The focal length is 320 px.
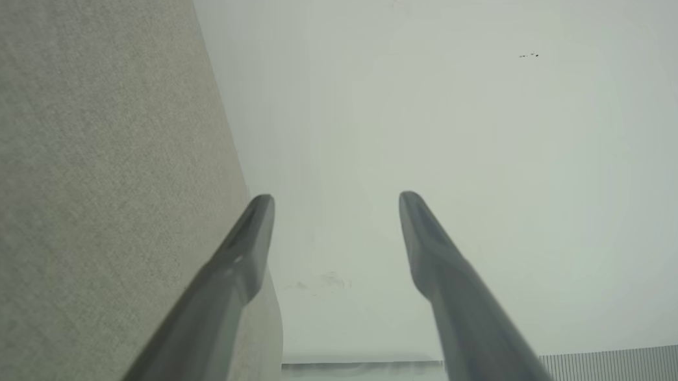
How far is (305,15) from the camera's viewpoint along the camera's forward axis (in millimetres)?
510

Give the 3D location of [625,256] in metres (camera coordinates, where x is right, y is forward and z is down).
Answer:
(0.781, 0.815, 0.180)

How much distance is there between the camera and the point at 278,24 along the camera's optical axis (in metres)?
0.519

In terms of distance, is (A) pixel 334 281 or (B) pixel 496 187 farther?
(A) pixel 334 281

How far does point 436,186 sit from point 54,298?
68.3 cm

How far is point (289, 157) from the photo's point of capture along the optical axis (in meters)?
0.676

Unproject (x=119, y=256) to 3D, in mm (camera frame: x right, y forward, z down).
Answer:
(-137, 200, 41)

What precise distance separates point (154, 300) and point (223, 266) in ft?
0.643

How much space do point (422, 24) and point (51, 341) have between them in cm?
58.3

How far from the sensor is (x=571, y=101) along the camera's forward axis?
60.5 cm

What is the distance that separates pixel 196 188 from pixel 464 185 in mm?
606

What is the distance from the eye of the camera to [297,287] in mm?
952

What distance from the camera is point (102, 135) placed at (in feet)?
0.617

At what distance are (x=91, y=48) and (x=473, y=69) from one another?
1.863ft

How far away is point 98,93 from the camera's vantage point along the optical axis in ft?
0.607

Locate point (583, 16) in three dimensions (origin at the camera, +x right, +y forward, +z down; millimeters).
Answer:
(425, 509, -303)

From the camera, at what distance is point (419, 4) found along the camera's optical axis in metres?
0.500

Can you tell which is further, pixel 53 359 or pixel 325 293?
pixel 325 293

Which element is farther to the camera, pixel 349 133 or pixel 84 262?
pixel 349 133

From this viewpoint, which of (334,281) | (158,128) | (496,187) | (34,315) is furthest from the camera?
(334,281)

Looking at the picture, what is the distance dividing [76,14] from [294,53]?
41.0cm

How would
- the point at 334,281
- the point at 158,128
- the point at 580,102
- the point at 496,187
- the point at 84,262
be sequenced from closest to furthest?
the point at 84,262 → the point at 158,128 → the point at 580,102 → the point at 496,187 → the point at 334,281

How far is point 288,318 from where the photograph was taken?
3.411 feet
